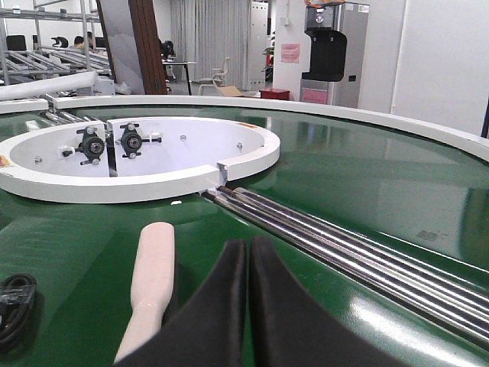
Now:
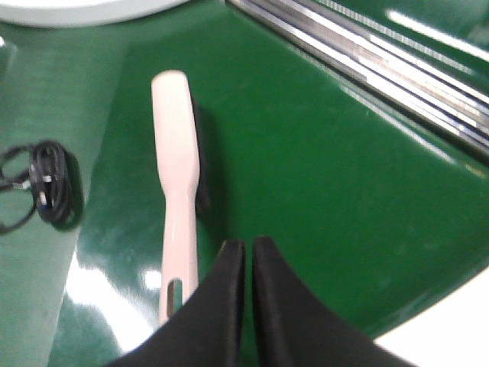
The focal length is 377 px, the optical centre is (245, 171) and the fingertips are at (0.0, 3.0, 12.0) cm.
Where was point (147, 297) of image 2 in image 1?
out of view
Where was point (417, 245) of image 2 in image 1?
out of view
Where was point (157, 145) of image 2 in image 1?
[135, 270]
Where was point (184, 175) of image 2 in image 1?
[157, 290]
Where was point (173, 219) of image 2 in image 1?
[138, 319]
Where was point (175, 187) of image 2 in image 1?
[145, 299]
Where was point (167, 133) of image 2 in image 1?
[148, 261]
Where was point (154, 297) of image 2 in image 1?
out of view
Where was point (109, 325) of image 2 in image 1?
out of view
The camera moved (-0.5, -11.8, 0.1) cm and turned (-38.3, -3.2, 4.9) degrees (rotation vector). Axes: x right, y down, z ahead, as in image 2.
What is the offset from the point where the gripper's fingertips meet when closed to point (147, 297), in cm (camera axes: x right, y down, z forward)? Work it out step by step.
Match in image 1: out of view, so can't triangulate
Estimated depth ≈ 32.2 cm
Right of the camera ≈ -8.2 cm
Down from the camera ≈ 10.7 cm
Offset = (right, down, depth) - fingertips = (-8.2, 10.7, 32.2) - (0.0, 3.0, 12.0) = (-8.2, 7.7, 20.2) cm
Between the fingers? no
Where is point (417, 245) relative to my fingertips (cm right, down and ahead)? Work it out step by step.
Match in image 1: out of view, so can't triangulate
Estimated depth ≈ 32.6 cm
Right of the camera = (x - centre x) · depth / focal length = (417 - 245) · 32.6 / 377 = 14.9 cm
Down from the camera = (y - centre y) · depth / focal length = (245 - 171) · 32.6 / 377 = 6.4 cm
Offset = (right, down, depth) - fingertips = (14.9, 6.4, 32.6) - (0.0, 3.0, 12.0) = (14.9, 3.4, 20.6) cm
Between the fingers? no
